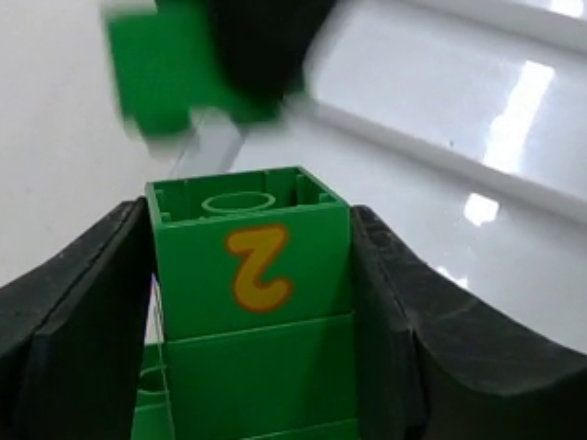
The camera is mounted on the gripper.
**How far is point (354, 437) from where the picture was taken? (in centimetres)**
It's 13.3 centimetres away.

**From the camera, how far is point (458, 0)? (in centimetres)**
The camera is 37.7 centimetres from point (458, 0).

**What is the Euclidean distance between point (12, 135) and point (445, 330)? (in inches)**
Close to 17.5 inches.

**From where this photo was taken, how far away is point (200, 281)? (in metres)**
Close to 0.120 metres.

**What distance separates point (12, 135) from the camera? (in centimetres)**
Maybe 47.8 centimetres.

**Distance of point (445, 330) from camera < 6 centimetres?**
no

